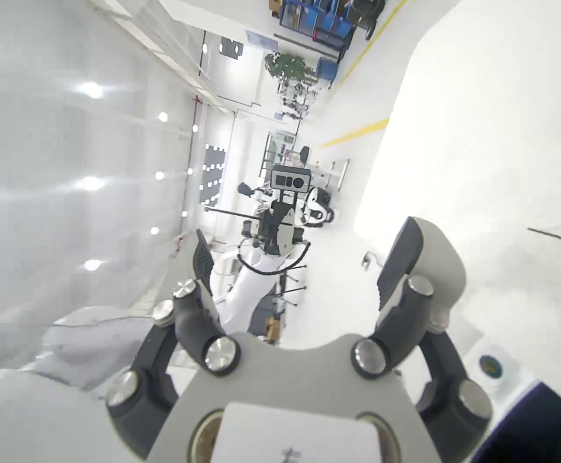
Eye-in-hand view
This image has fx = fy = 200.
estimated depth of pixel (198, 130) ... 689.0 cm
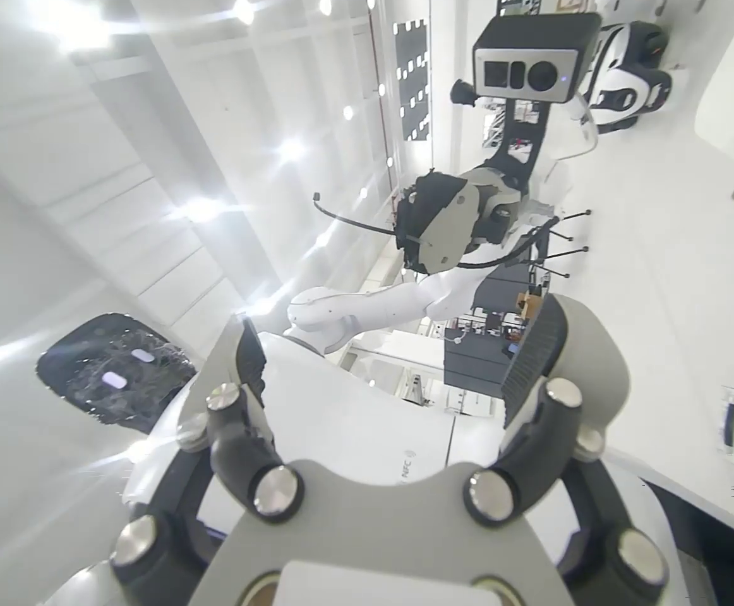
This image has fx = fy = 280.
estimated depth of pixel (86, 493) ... 361.5 cm
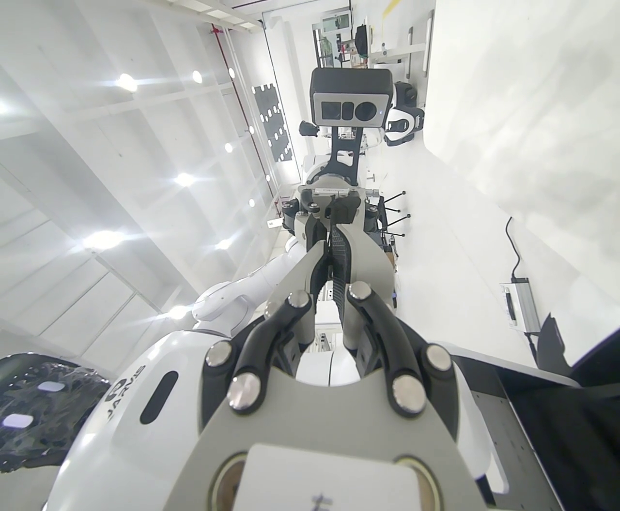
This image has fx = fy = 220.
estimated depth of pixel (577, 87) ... 18.3 cm
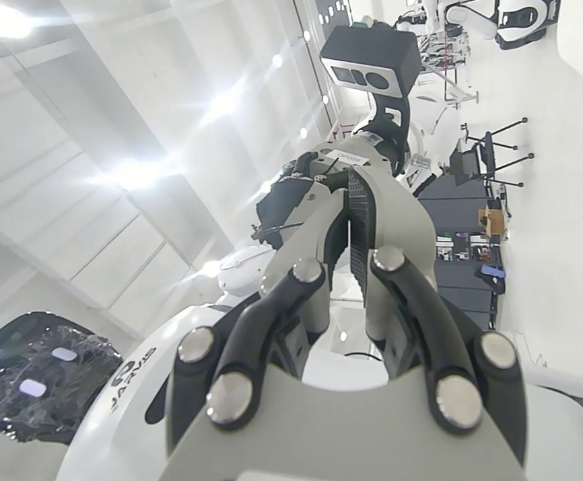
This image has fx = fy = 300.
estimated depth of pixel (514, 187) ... 330.0 cm
